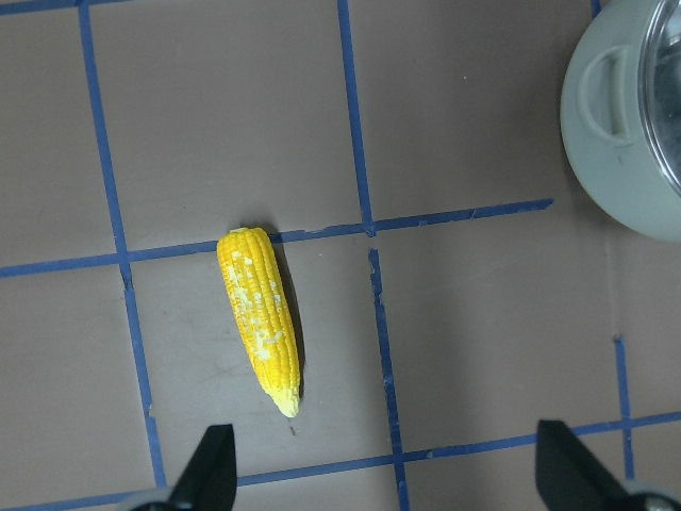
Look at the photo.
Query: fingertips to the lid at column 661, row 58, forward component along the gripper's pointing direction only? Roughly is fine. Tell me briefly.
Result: The lid at column 661, row 58: 233 mm.
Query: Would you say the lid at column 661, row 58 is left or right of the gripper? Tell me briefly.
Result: Confirmed: right.
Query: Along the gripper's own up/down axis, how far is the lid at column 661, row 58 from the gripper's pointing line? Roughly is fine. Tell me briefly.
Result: Should be 183 mm up.
